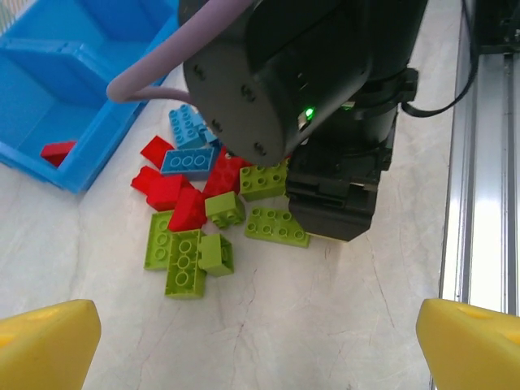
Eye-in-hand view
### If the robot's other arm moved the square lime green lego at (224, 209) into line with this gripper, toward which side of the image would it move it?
right

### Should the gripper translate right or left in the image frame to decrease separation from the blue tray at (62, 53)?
left

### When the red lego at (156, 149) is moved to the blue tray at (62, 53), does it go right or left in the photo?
left

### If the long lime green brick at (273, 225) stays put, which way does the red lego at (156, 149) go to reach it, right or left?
right

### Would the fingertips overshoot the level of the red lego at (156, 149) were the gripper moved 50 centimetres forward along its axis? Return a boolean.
true

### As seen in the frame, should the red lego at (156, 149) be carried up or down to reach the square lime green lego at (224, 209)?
down

